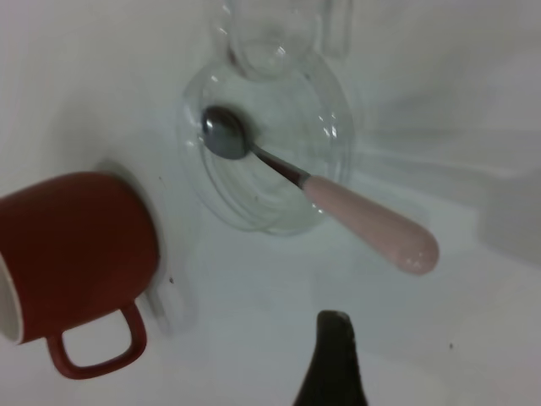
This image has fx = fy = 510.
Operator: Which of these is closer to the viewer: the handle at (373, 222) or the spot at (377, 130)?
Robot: The handle at (373, 222).
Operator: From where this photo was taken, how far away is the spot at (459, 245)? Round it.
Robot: Approximately 19 cm.
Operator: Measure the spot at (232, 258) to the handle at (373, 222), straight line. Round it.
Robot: Approximately 14 cm.
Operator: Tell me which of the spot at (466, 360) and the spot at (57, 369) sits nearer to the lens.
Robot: The spot at (466, 360).
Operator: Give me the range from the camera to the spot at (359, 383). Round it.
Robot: Approximately 9 cm.
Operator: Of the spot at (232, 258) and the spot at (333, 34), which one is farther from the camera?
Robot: The spot at (232, 258).
